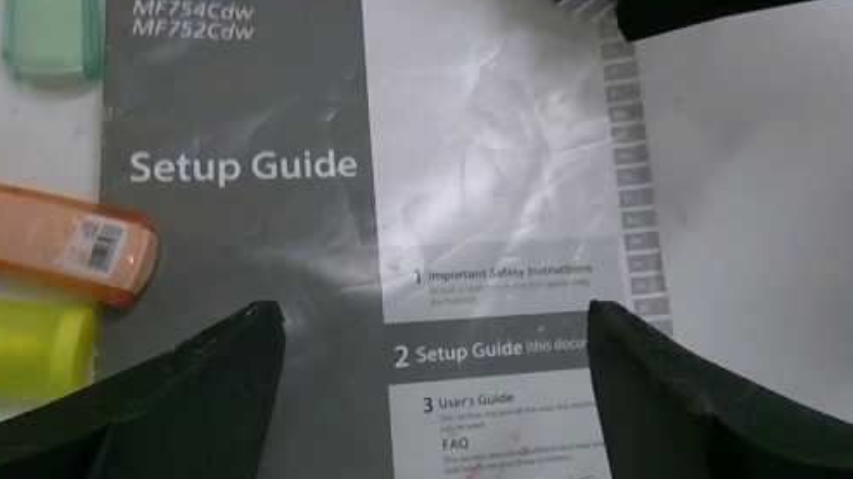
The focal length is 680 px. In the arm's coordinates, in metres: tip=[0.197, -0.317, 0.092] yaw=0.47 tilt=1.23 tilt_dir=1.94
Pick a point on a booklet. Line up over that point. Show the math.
Booklet: at (365, 135)
Spot straight below the gripper: (373, 366)
Error right in the image ≈ -0.006 m
Error up in the image ≈ 0.081 m
Image right, in the arm's axes = (cos(yaw), sin(yaw)) = (cos(0.47), sin(0.47)) = (0.892, 0.453)
Image up, in the arm's axes = (-sin(yaw), cos(yaw)) = (-0.453, 0.892)
Move = error right × image right + error up × image up = -0.006 × (0.892, 0.453) + 0.081 × (-0.453, 0.892) = (-0.042, 0.070) m
Target = tip + move = (0.197, -0.317) + (-0.042, 0.070) = (0.155, -0.247) m
Distance to move = √((-0.042)² + 0.070²) = 0.082 m
Lined up before moving (within 0.02 m)? 0.082 ≥ 0.02, so no
